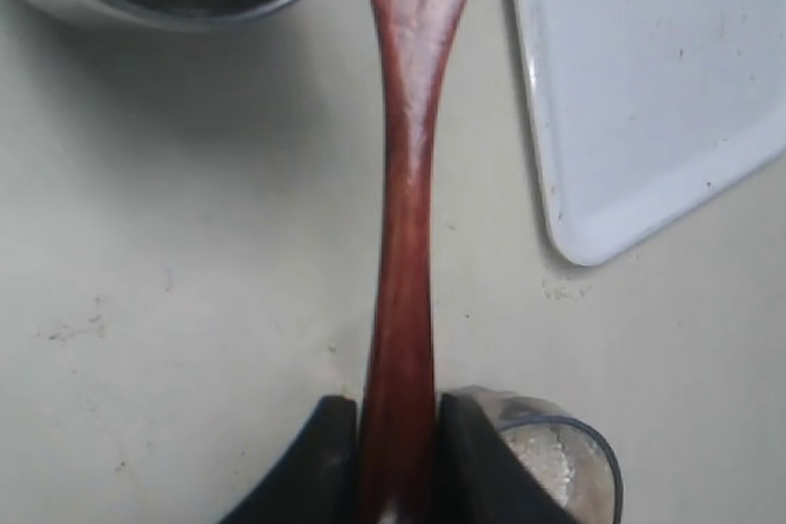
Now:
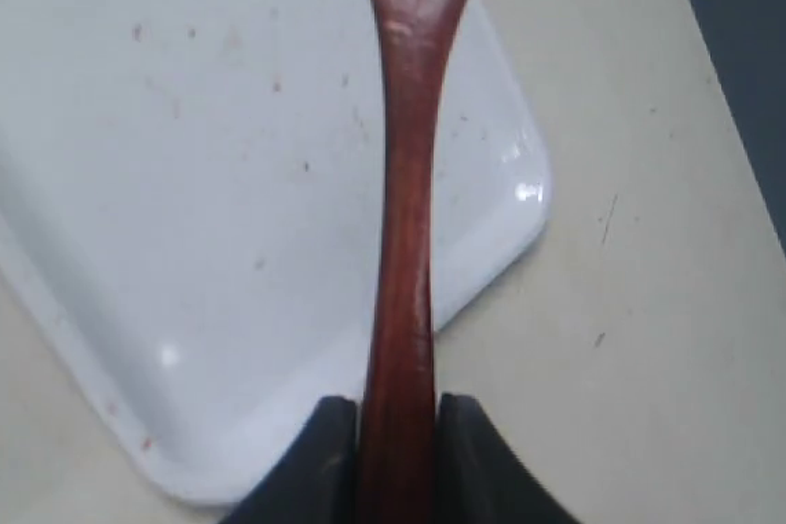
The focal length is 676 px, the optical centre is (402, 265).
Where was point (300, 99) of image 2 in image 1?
[698, 0]
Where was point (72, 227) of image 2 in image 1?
[562, 66]
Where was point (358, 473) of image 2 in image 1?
on the gripper
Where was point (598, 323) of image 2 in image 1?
out of view
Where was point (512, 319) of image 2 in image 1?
[747, 200]
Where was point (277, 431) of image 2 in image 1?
[609, 233]
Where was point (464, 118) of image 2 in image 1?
[782, 38]
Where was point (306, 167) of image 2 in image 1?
[683, 53]
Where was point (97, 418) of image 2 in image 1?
[532, 194]
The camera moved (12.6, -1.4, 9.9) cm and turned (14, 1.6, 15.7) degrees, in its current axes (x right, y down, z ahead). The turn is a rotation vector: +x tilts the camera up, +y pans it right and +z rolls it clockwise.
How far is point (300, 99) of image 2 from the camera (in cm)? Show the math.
In image 1: (698, 0)
Lens distortion: small
With the camera's turn undone = (698, 0) rotated by (-14, -1.6, -15.7) degrees = (601, 117)
Shift in x = 601 - 300 = 301 px
Pixels from centre = 601 - 402 = 199 px
Depth = (focal length × move right - pixels from centre × move ahead) / shift = (676 × 12.6 - 199 × 9.9) / 301 = (8517.6 - 1970.1) / 301 = 6547.5 / 301 = 21.8 cm
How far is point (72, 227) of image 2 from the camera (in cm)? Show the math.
In image 1: (562, 66)
Lens distortion: small
With the camera's turn undone = (562, 66) rotated by (-14, -1.6, -15.7) degrees = (501, 204)
Shift in x = 501 - 72 = 429 px
Pixels from centre = 501 - 402 = 99 px
Depth = (focal length × move right - pixels from centre × move ahead) / shift = (676 × 12.6 - 99 × 9.9) / 429 = (8517.6 - 980.1) / 429 = 7537.5 / 429 = 17.6 cm
